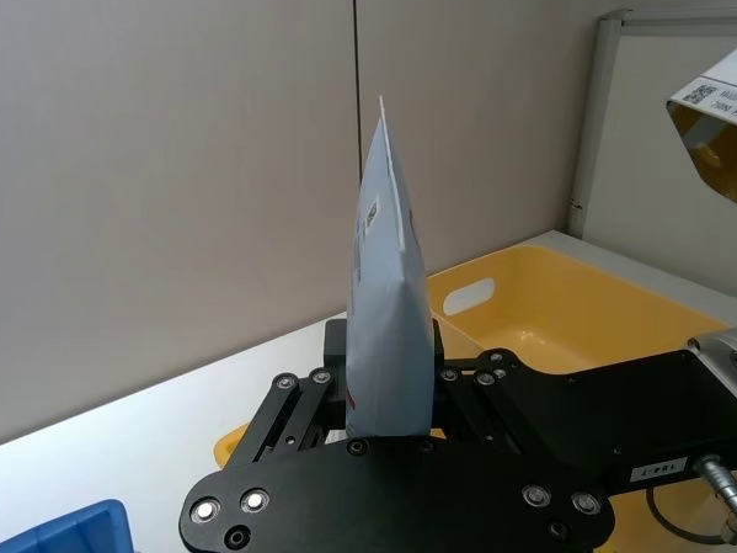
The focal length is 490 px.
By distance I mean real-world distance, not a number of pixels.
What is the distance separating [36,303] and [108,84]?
0.207 meters

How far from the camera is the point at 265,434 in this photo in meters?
0.144

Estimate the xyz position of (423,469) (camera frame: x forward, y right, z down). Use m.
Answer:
(0.124, 0.014, 0.050)

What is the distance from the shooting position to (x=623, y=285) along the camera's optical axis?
18.57 inches

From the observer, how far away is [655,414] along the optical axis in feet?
0.576

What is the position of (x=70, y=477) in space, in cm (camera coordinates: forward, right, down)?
(44.0, -27.6, 18.6)

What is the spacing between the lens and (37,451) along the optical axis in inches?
18.19

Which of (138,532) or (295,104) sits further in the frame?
(295,104)

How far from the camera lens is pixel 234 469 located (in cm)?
12.6

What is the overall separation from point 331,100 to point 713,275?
63.1cm

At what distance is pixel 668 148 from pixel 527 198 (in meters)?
0.223

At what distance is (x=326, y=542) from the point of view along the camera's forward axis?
0.349 feet

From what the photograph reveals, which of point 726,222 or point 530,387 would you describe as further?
point 726,222

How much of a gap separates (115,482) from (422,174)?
511 millimetres

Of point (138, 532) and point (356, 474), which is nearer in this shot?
point (356, 474)

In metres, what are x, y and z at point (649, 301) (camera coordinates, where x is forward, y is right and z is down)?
(0.455, 0.264, 0.023)

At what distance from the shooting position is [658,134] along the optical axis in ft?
2.427

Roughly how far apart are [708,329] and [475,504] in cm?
40.0

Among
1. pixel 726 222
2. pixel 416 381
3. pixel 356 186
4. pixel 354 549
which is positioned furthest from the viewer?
pixel 726 222

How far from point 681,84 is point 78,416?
88.6cm

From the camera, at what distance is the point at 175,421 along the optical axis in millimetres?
505

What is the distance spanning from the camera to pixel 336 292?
67.2 cm

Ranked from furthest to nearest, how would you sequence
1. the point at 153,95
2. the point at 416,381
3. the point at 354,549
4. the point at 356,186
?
the point at 356,186 > the point at 153,95 > the point at 416,381 > the point at 354,549
